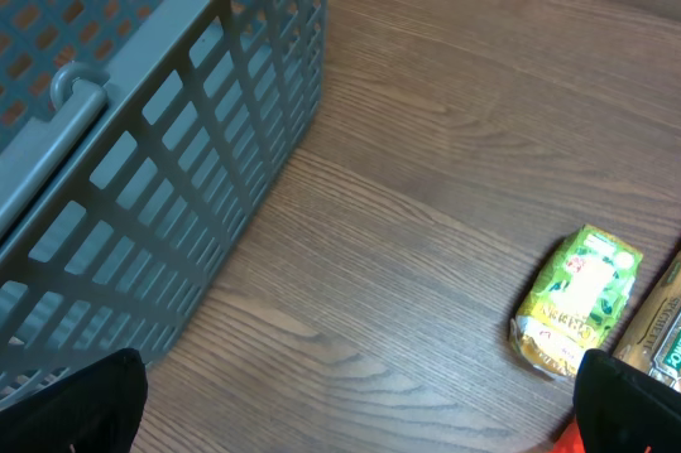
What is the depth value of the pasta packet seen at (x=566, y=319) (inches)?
13.6
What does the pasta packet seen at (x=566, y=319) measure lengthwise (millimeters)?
136
